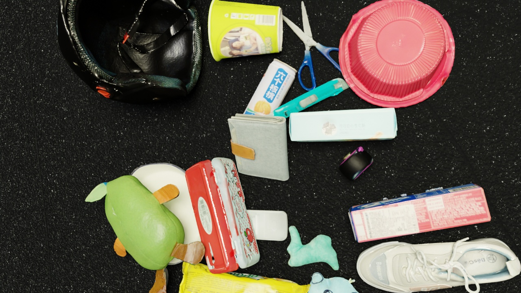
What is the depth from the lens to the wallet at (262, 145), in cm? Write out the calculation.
Edges: (258, 115), (258, 177)
Actual size across the line of sight ≈ 11.1 cm
Size in the image = 177 − 115 = 62 px
Focal length ≈ 370 px
Depth = focal length × actual size ÷ size in the image = 370 × 11.1 ÷ 62 = 66.2 cm
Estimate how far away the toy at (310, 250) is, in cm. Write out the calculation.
Edges: (286, 250), (335, 250)
Actual size across the line of sight ≈ 8.8 cm
Size in the image = 335 − 286 = 49 px
Depth = focal length × actual size ÷ size in the image = 370 × 8.8 ÷ 49 = 66.4 cm
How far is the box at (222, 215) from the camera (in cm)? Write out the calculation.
Edges: (207, 159), (235, 270)
Actual size across the line of sight ≈ 20.9 cm
Size in the image = √((235 − 207)² + (270 − 159)²) = 114 px
Depth = focal length × actual size ÷ size in the image = 370 × 20.9 ÷ 114 = 67.8 cm
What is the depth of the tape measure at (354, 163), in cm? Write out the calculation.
Edges: (343, 174), (367, 151)
Actual size across the line of sight ≈ 5.7 cm
Size in the image = √((367 − 343)² + (174 − 151)²) = 33 px
Depth = focal length × actual size ÷ size in the image = 370 × 5.7 ÷ 33 = 63.9 cm
